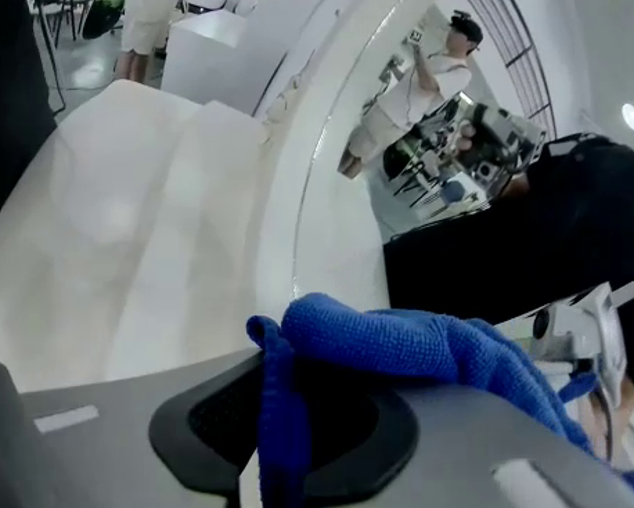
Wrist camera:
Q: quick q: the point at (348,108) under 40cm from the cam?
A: yep
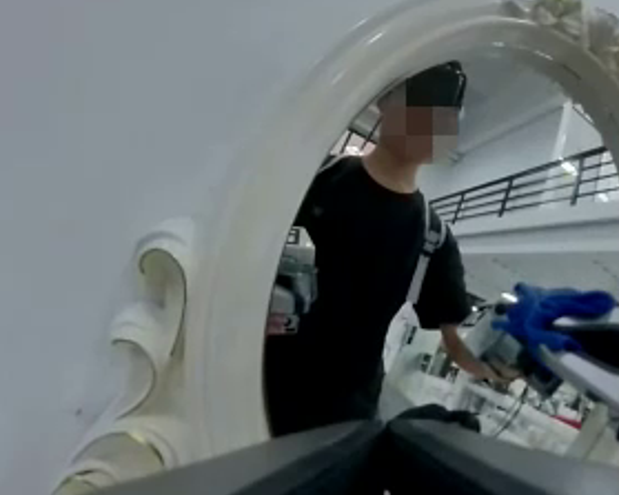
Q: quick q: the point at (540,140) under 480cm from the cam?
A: yep
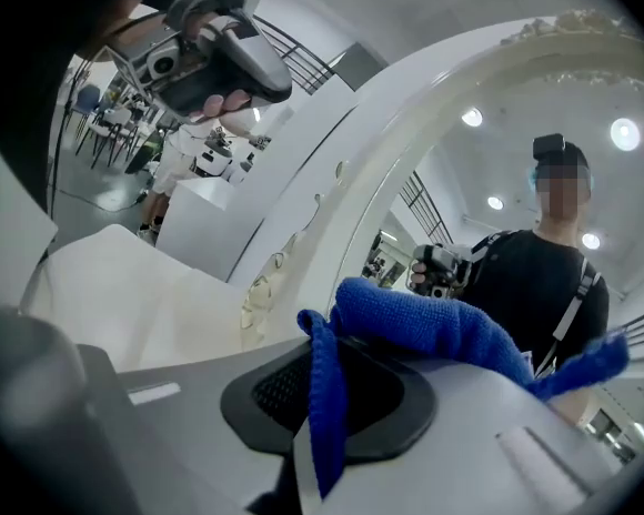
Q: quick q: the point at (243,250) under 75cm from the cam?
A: nope
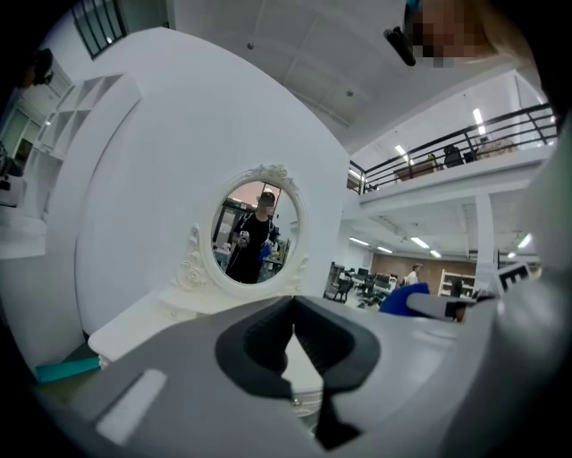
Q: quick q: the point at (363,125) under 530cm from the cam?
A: yep
